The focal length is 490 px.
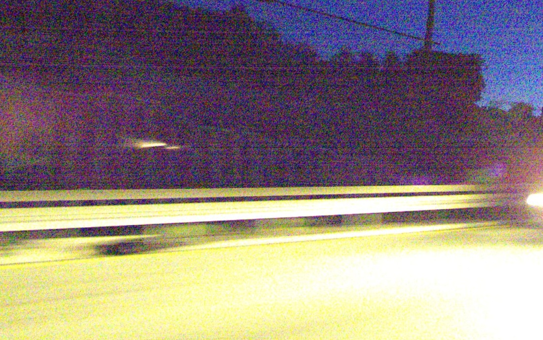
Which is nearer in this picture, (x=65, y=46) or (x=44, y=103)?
(x=44, y=103)

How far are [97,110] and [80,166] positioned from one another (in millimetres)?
5594

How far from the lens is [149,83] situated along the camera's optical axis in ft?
221

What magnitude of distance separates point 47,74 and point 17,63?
6.89 m

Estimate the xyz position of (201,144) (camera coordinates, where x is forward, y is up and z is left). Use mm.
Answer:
(55512, 2794, 7752)

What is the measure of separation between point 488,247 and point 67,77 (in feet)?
186

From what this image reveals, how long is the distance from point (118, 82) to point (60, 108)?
14.2m

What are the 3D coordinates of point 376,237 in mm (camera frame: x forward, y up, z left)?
(9492, -1287, -2081)

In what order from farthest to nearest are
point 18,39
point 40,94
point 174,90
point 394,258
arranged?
point 174,90 → point 18,39 → point 40,94 → point 394,258

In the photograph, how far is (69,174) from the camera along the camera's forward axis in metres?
48.2

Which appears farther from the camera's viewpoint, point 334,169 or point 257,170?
point 334,169

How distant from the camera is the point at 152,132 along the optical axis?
52561 millimetres

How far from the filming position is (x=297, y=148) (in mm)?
61457

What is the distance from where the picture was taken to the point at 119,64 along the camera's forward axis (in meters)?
65.3

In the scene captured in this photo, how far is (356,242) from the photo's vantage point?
8.82m

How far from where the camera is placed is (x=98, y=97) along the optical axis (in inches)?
1980

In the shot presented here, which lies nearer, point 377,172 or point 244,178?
point 244,178

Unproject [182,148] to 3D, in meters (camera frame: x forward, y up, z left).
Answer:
(54.45, 2.31, 9.66)

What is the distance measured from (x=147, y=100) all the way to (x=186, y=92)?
2384cm

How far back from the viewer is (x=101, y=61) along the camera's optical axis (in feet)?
209

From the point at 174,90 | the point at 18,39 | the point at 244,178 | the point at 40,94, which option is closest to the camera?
the point at 40,94

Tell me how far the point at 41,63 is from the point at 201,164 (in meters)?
23.5

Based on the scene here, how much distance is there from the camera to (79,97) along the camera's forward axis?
49100 millimetres
